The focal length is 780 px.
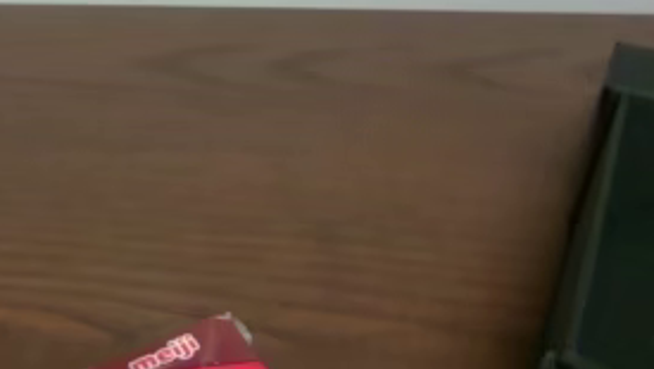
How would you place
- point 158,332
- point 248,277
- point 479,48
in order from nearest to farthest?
point 158,332 → point 248,277 → point 479,48

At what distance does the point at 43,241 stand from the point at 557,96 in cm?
34.2

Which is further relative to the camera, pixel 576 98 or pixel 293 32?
pixel 293 32

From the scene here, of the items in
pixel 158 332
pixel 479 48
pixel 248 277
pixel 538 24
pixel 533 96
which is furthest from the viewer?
pixel 538 24

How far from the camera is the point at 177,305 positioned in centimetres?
33.9

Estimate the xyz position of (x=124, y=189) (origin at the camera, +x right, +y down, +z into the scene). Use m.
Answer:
(-0.109, 0.003, 0.406)

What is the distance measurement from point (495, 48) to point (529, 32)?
0.162 feet

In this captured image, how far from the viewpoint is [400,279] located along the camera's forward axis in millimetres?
372

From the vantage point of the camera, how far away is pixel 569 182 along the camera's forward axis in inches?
17.83

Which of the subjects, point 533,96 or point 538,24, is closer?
point 533,96

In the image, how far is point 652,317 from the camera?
36.8cm

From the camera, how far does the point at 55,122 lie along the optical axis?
45.4 centimetres

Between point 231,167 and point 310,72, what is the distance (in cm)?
13.3

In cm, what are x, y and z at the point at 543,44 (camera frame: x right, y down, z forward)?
(15.5, -10.4, 60.3)

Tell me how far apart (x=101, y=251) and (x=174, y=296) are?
0.154ft

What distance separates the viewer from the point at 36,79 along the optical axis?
19.53 inches

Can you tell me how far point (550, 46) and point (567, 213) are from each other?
21.0 cm

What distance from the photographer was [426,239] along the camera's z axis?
0.397m

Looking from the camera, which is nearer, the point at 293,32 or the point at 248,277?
the point at 248,277

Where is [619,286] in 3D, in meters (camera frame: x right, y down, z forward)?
(0.127, 0.044, 0.383)

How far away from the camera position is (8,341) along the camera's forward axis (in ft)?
1.015

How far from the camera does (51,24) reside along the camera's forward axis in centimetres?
57.2

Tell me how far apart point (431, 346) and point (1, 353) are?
177 mm
